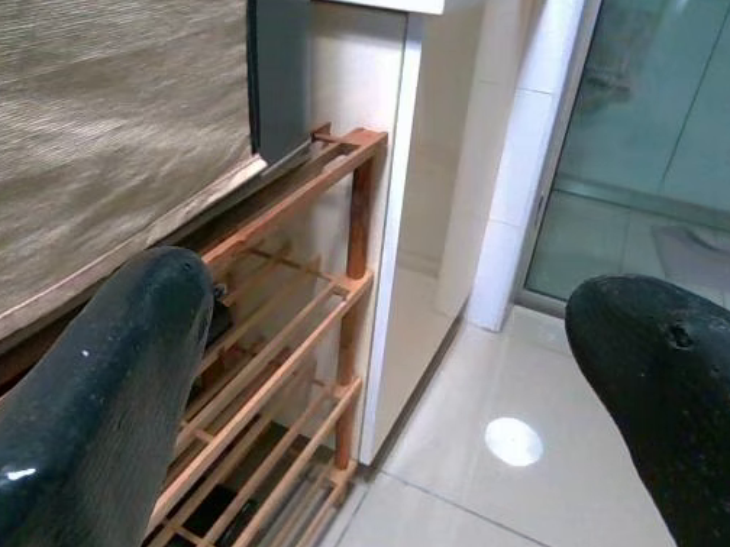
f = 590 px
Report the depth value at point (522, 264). That's 113.1 cm.
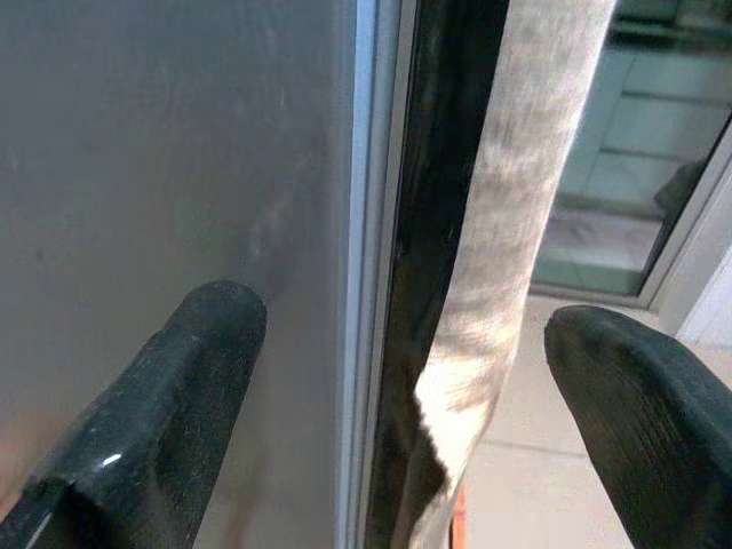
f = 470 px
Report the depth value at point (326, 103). That's 8.6 cm.
